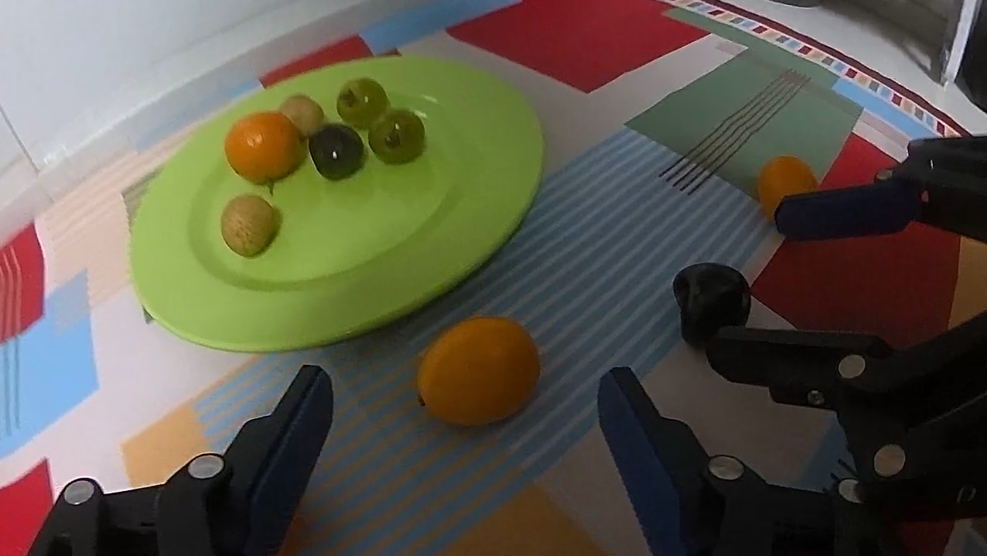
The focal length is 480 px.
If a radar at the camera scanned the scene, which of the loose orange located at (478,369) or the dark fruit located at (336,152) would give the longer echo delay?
The dark fruit
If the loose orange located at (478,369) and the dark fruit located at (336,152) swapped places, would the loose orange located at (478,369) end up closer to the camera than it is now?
No
